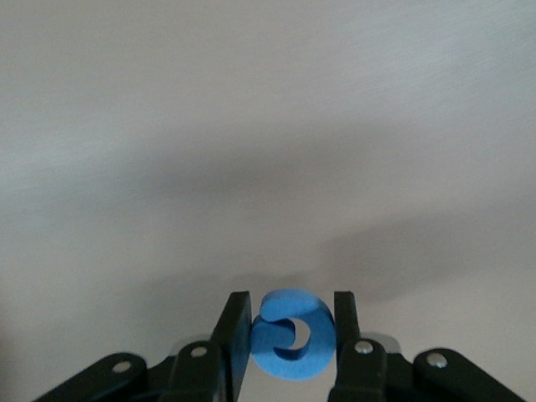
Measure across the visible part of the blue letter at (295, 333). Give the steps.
Real size ~ 3.1 cm
Edges: (280, 378), (309, 293)
Apparent size = sqrt((309 - 280)**2 + (378 - 293)**2) = 90 px
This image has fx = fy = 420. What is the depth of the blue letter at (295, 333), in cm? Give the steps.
Distance = focal length * real size / apparent size = 420 * 3.1 / 90 = 14.5 cm
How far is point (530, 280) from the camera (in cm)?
19.3
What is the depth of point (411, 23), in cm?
18.4
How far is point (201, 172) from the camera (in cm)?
19.6
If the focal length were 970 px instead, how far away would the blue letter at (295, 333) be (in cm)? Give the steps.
Distance = focal length * real size / apparent size = 970 * 3.1 / 90 = 33.4 cm
